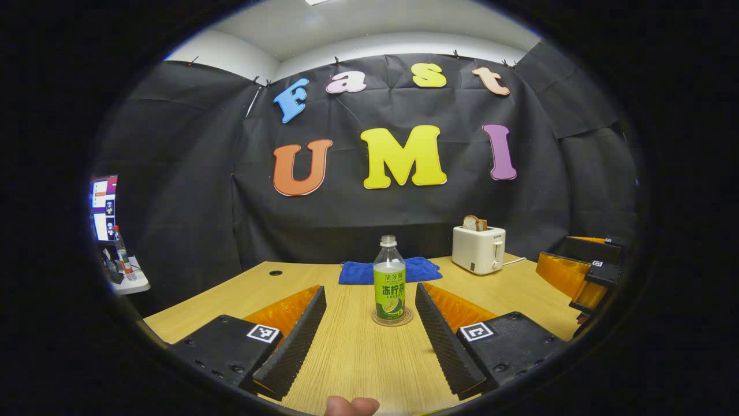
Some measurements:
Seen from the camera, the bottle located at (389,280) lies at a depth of 0.285 m.
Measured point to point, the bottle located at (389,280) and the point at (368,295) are 0.193 m apart.
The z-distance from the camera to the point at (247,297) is 0.353 m.
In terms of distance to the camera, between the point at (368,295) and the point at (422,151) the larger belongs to the point at (422,151).
